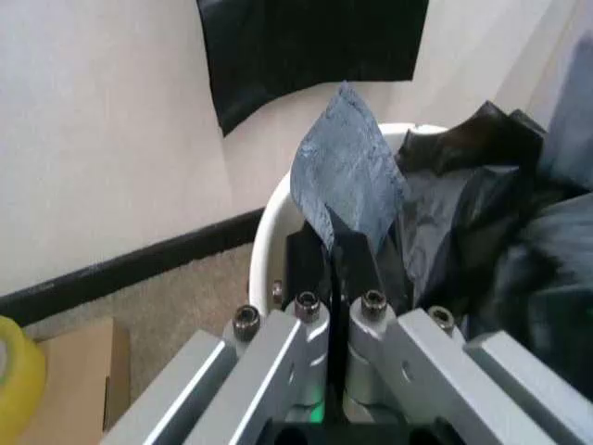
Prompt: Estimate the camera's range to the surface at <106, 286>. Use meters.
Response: 0.484 m.

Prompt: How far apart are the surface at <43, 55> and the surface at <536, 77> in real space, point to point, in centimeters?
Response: 84.8 cm.

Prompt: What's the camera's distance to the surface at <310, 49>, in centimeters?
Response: 38.1 cm.

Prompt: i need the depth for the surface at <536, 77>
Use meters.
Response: 0.636 m.

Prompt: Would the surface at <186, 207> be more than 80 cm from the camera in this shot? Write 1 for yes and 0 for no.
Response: 0

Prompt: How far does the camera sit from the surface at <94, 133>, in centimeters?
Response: 36.4 cm.

